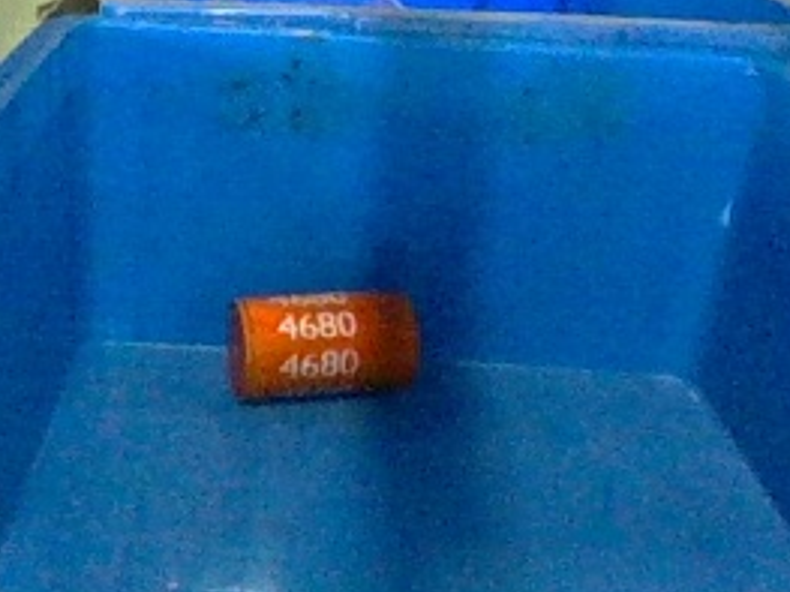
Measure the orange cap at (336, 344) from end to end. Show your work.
Physical size ≈ 8.5 cm
Opposite edges: (233, 351), (419, 340)
Apparent size = √((419 − 233)² + (351 − 340)²) = 186 px
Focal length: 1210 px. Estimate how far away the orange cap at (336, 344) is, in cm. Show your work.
Distance from the camera = focal length × physical size ÷ apparent size = 1210 × 8.5 ÷ 186 = 55.3 cm
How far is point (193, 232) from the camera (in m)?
0.557
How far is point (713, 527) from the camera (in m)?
0.466
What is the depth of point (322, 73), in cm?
53.0
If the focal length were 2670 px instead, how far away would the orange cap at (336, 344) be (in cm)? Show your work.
Distance from the camera = focal length × physical size ÷ apparent size = 2670 × 8.5 ÷ 186 = 122.0 cm
